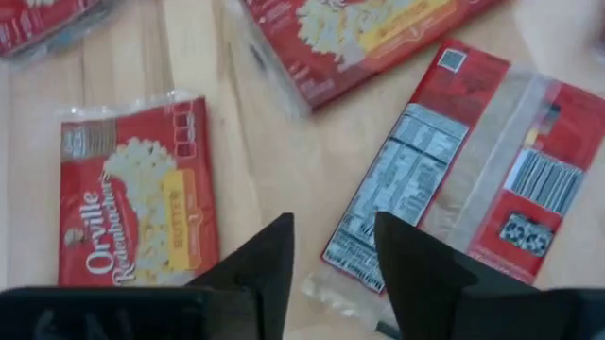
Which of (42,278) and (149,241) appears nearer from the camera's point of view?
(149,241)

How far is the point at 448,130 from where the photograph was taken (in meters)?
0.172

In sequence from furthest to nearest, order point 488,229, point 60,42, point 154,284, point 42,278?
point 60,42
point 42,278
point 154,284
point 488,229

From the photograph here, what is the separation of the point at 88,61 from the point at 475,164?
0.284 metres

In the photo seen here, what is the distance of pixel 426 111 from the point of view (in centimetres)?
17.6

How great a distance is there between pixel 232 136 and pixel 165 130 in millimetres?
43

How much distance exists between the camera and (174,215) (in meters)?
0.189

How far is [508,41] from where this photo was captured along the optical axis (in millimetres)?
188

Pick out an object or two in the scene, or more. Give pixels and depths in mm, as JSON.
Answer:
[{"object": "face-up bag", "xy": [132, 204], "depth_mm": 194}]

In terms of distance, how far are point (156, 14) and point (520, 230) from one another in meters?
0.284

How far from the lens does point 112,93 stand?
0.747ft

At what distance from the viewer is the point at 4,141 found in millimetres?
236

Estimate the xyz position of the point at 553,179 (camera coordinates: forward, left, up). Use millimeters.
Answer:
(159, -131, -4)

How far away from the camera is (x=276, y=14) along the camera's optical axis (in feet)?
0.661

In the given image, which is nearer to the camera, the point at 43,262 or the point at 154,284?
the point at 154,284

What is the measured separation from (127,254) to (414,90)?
207mm

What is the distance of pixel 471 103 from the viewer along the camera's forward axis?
173 millimetres

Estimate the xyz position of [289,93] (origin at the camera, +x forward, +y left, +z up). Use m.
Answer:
(0.197, 0.009, 0.050)
